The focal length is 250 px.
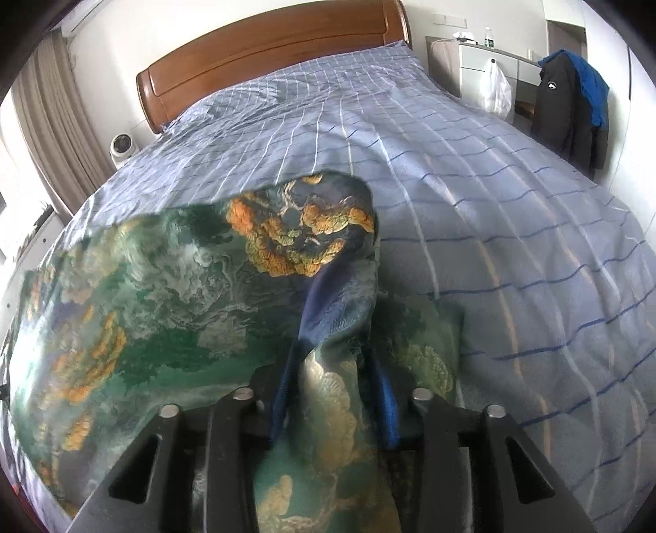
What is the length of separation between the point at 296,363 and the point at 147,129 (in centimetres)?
216.3

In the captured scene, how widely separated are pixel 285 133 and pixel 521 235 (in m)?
0.470

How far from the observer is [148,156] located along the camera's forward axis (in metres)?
0.712

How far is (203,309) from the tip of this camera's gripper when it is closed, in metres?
0.081

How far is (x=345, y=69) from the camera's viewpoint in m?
0.955

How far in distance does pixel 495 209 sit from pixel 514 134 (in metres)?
0.261

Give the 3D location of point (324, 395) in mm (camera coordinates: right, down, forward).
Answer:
(-2, 40, 81)

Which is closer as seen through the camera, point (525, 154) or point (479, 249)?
point (479, 249)

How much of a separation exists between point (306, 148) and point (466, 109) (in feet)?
1.313

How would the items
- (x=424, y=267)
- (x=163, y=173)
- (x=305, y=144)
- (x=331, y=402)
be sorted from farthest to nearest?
(x=163, y=173) > (x=305, y=144) > (x=424, y=267) > (x=331, y=402)

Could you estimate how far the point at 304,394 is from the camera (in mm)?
84

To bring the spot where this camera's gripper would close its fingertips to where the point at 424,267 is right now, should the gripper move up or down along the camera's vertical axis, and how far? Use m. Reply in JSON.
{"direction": "up", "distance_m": 0.046}

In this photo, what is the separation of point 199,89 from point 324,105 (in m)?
1.192

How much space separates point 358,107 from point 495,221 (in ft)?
1.679

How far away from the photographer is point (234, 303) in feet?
0.458

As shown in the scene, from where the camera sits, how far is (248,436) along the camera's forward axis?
0.197ft

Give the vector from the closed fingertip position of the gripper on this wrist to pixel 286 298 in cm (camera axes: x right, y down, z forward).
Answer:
(-2.6, -2.6, 0.8)

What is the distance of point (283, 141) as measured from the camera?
415mm

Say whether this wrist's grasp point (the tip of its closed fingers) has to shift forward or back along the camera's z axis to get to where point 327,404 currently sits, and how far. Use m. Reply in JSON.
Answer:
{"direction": "back", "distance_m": 0.050}

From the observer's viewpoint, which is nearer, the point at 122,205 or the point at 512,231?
the point at 512,231

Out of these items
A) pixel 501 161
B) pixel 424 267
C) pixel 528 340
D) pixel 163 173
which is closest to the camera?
pixel 528 340

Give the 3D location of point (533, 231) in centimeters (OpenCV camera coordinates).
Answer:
(18.5, -4.4, 17.3)

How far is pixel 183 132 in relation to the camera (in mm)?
801

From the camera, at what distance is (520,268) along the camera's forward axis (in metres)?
0.157

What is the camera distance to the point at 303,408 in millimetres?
82

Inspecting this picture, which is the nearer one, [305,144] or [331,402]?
[331,402]

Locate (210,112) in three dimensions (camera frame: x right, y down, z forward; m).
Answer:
(-0.562, -0.776, 0.888)
